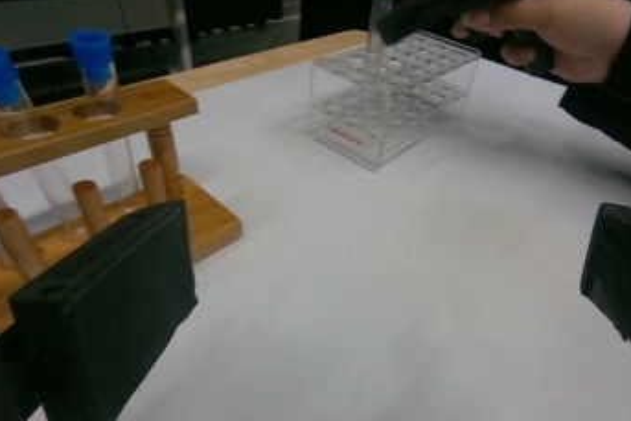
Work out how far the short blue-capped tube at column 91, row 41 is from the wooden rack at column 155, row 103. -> About 41 millimeters.
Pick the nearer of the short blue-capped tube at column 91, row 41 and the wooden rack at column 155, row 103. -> The short blue-capped tube.
